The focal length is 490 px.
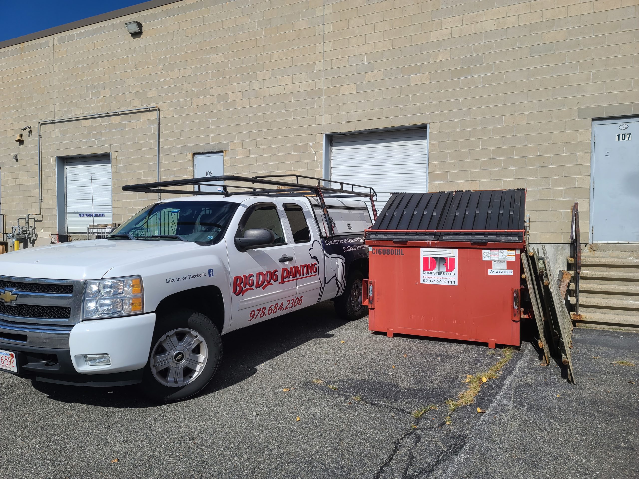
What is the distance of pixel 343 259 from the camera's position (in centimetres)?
716

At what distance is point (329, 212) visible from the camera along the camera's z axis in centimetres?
733

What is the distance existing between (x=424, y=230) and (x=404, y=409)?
2.68 meters

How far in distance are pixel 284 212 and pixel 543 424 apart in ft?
12.0

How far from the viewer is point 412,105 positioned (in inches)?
413

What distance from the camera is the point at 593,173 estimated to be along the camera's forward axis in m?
8.95

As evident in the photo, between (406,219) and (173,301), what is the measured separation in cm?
339

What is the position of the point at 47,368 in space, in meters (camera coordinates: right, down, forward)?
(-2.14, 1.01, 3.82)

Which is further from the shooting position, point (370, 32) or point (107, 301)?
point (370, 32)

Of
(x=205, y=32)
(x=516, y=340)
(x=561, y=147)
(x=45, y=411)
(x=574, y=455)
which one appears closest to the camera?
(x=574, y=455)

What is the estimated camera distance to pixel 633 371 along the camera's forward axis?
5.24 m

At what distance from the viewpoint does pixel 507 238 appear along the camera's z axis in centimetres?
571

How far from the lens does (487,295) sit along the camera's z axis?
5.88 metres

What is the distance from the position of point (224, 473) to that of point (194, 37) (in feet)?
40.3

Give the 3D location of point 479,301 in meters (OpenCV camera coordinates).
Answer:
(1.96, 0.76, 5.93)

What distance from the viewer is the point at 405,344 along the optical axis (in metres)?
6.26

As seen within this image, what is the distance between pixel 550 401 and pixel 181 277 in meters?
3.48

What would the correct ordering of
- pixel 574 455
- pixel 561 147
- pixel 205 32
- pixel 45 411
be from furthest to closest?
pixel 205 32 → pixel 561 147 → pixel 45 411 → pixel 574 455

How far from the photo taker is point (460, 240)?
19.5 ft

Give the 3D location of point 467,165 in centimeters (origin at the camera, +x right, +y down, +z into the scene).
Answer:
(304, -152, 995)

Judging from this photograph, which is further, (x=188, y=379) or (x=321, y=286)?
(x=321, y=286)

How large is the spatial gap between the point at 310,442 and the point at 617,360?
409 cm

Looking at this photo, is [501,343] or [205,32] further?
[205,32]
